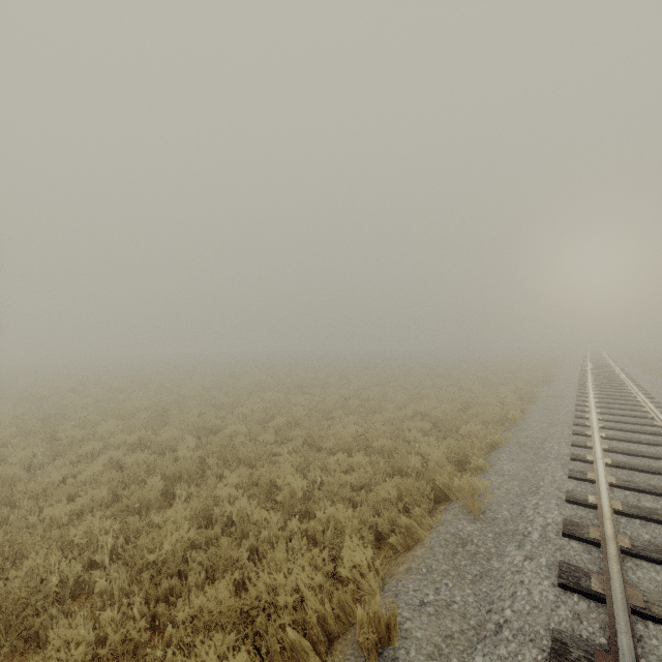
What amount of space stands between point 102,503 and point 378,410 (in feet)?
28.7

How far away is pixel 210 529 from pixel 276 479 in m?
1.36

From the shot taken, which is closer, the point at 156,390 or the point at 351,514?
the point at 351,514

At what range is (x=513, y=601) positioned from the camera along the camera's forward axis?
3.33 m

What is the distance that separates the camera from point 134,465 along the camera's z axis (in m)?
7.04

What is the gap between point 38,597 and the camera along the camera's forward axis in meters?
3.85

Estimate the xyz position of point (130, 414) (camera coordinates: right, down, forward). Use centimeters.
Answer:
(-804, 334, 1329)

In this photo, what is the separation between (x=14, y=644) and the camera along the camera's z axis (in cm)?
353

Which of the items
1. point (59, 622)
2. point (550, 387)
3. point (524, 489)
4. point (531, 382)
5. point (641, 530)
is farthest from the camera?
point (531, 382)

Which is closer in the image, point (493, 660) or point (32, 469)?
point (493, 660)

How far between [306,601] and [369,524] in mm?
2063

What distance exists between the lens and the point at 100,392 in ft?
58.1

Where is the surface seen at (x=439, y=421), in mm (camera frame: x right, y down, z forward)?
(3585, 3001, 10977)

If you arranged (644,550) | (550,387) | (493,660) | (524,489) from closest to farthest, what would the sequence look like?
(493,660)
(644,550)
(524,489)
(550,387)

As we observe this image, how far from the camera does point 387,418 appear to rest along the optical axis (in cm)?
1216

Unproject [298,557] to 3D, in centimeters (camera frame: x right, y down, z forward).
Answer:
(-42, 294, 431)

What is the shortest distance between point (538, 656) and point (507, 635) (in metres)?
0.27

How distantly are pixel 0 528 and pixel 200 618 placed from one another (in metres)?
4.43

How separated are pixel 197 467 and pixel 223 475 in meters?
1.23

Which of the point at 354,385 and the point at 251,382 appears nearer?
the point at 354,385

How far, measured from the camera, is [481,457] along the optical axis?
24.7ft

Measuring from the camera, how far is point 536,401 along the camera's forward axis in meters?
13.9

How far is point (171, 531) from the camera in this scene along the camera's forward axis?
15.4ft
